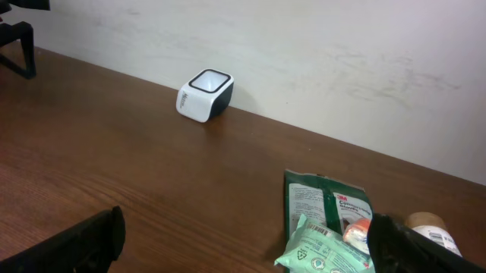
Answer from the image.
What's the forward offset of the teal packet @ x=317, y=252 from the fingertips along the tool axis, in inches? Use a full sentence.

In the pointing direction, the distance still to close between the jaws and the teal packet @ x=317, y=252 is 4.2 in.

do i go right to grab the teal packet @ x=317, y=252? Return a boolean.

true

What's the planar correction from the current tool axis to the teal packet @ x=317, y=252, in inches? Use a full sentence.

Aligning the claw with the teal packet @ x=317, y=252 in the gripper's frame takes 3.0 in to the right and 5.5 in down.

